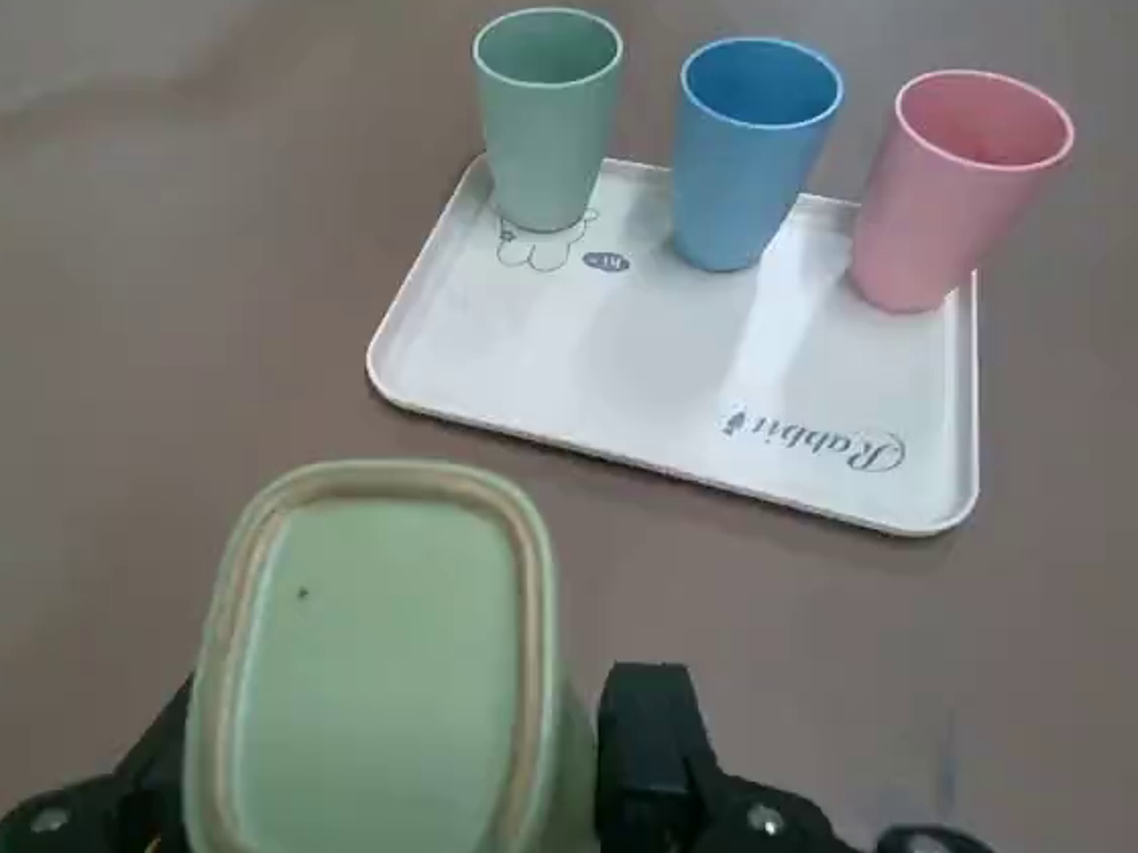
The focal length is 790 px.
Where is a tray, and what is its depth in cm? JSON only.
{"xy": [650, 361], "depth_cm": 42.3}
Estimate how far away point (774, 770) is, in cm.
30.6
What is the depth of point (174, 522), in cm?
37.9
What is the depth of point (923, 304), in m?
0.42
